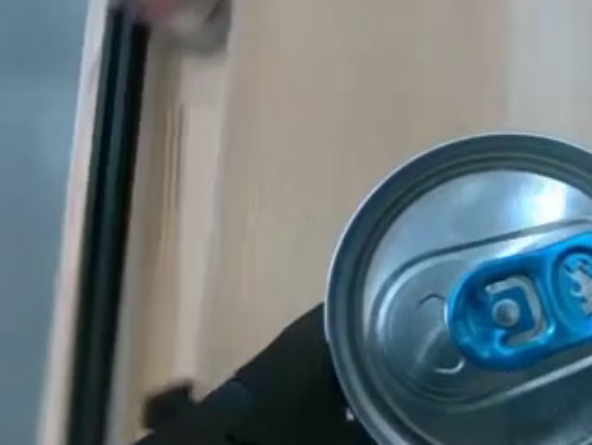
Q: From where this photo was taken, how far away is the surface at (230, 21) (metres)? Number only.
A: 0.244
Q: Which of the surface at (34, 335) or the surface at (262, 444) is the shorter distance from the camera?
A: surface at (262, 444)
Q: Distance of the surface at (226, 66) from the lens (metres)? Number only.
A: 0.241
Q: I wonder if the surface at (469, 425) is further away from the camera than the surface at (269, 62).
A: No.
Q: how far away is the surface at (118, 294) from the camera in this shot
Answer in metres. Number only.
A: 0.401
